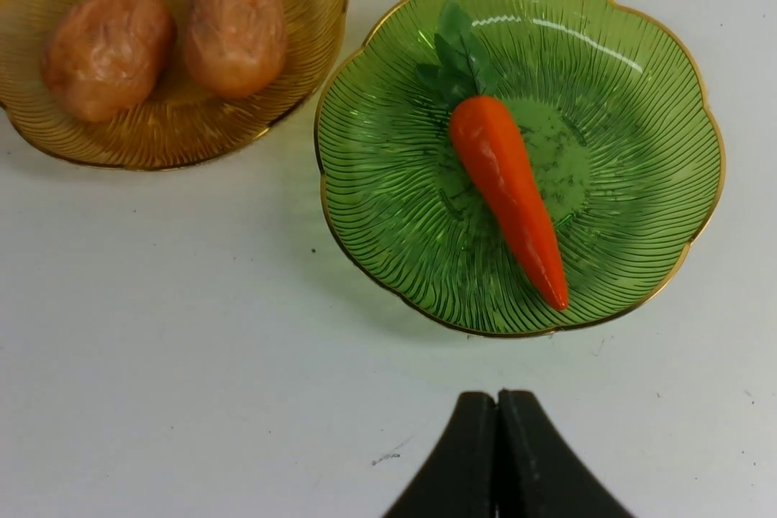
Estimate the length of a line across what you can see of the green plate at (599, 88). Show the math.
True size ≈ 24.0 cm
Edges: (320, 167), (724, 167)
Size in the image = 724 − 320 = 404 px
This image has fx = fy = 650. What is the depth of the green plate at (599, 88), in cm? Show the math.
Distance = focal length × true size / size in the image = 650 × 24.0 / 404 = 38.6 cm
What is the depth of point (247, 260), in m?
0.403
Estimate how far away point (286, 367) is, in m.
0.388
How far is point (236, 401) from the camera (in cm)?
38.2
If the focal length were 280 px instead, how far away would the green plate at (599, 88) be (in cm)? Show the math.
Distance = focal length × true size / size in the image = 280 × 24.0 / 404 = 16.6 cm
